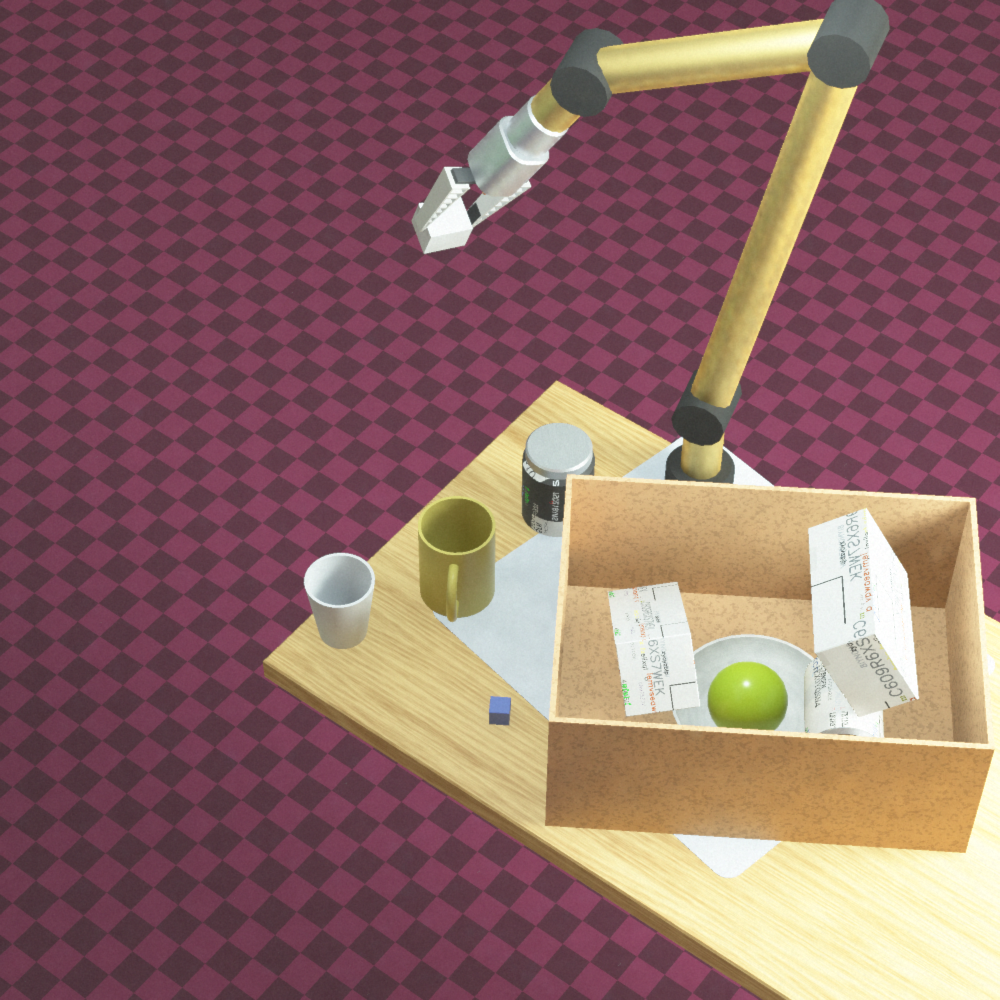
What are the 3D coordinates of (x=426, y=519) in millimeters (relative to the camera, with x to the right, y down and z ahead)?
(-75, 20, 2400)

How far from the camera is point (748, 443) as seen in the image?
362.3cm

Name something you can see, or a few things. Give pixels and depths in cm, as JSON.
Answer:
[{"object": "mug", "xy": [456, 556], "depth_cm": 235.4}, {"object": "cup", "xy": [340, 598], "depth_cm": 241.8}]

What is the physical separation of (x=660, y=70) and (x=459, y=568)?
543mm

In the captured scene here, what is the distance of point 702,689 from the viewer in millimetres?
2353

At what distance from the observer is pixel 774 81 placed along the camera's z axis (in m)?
4.197

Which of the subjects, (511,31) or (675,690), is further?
(511,31)

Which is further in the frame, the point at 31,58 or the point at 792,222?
the point at 31,58

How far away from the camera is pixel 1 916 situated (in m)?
3.067

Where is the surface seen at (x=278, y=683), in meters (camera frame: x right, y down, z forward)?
(-0.225, 0.186, 2.402)

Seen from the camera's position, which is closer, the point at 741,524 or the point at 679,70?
the point at 679,70

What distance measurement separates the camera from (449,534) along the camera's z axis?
2.443m

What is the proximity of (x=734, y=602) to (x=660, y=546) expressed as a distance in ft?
0.355

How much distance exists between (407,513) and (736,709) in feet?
4.335

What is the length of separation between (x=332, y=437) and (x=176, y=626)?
0.422m

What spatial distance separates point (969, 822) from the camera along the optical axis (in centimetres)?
220.6

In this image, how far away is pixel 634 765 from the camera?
2176 mm

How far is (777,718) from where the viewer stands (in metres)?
2.280
